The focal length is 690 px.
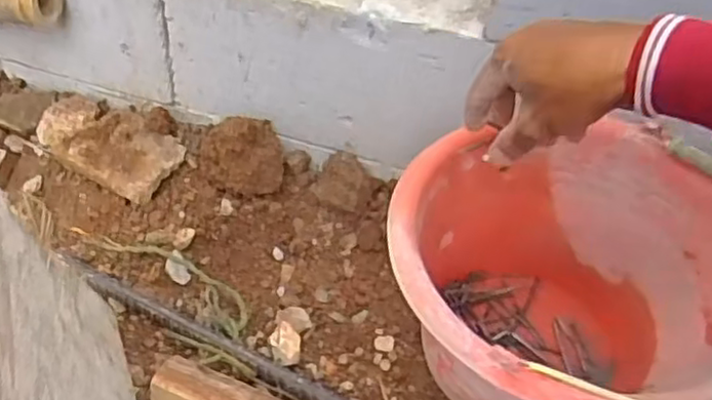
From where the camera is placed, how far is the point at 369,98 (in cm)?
79.8

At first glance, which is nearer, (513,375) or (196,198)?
(513,375)

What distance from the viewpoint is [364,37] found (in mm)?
737

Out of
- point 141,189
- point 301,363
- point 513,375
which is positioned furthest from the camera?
point 141,189

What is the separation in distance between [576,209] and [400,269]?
0.243m

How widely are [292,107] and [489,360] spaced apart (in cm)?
42.6

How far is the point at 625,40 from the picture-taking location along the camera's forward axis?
45.4cm

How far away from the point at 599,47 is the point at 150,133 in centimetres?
56.6

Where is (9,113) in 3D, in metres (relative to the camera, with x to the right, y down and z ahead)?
(-0.456, -0.118, 0.866)

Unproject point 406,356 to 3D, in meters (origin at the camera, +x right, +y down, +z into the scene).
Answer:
(0.051, 0.166, 0.746)

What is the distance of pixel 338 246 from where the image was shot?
0.816 m

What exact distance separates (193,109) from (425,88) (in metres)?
0.300

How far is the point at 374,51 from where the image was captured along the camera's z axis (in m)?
0.747

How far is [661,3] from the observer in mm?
627

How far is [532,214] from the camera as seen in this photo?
2.456 feet

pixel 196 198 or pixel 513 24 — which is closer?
pixel 513 24

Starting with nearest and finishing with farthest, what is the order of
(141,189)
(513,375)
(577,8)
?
1. (513,375)
2. (577,8)
3. (141,189)

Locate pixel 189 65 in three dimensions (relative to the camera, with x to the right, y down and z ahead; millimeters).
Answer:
(-200, -161, 823)

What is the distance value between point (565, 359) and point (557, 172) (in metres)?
0.190

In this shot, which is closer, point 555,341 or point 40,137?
point 555,341

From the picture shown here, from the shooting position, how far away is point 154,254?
78.7 centimetres

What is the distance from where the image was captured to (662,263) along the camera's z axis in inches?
27.98

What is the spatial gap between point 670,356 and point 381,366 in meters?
0.269
